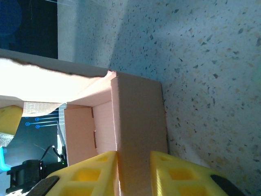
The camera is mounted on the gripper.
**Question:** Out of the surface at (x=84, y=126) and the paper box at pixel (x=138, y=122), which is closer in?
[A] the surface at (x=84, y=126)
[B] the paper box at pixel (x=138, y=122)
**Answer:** B

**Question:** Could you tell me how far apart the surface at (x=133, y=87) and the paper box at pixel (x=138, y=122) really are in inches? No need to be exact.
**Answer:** 1 in

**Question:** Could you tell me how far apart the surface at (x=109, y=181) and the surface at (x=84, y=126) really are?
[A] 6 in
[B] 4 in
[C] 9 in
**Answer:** A

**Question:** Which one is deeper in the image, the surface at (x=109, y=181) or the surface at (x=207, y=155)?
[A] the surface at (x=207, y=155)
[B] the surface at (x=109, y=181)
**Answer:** A

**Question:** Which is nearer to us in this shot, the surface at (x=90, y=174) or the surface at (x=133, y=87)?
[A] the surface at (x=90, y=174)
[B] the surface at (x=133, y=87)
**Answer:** A

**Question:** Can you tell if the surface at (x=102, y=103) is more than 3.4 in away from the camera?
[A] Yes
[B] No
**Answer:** A

